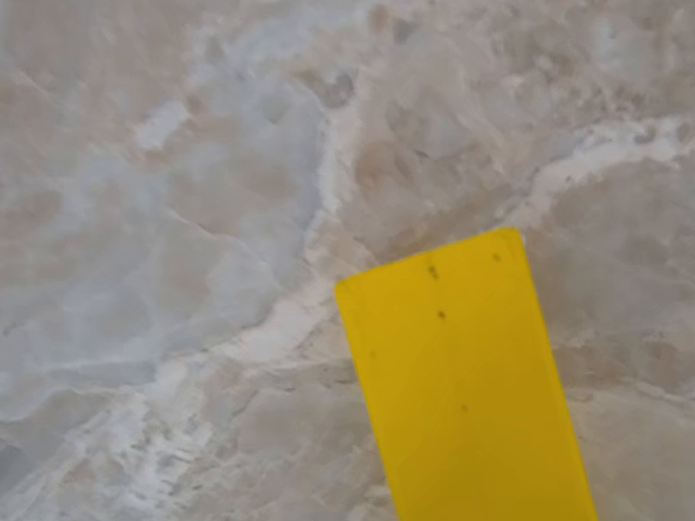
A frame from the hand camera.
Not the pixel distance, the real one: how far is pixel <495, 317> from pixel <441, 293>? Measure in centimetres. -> 0.9
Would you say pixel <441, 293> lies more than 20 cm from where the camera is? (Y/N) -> N
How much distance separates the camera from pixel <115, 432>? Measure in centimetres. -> 11.6
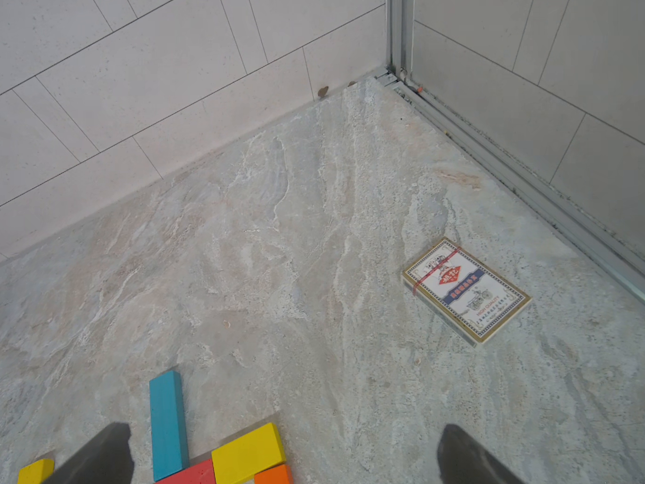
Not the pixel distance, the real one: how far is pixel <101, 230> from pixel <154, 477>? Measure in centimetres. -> 38.5
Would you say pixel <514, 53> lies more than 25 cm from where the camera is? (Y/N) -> Y
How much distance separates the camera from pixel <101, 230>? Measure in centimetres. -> 48.6
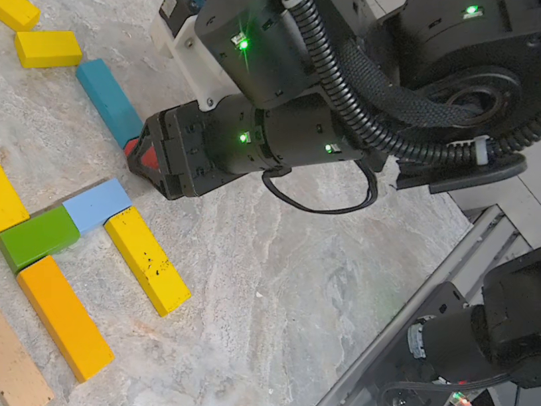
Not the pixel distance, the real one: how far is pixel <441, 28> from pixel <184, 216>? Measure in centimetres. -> 23.8
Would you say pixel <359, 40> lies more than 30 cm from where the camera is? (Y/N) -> N
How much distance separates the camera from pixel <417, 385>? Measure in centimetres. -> 42.5
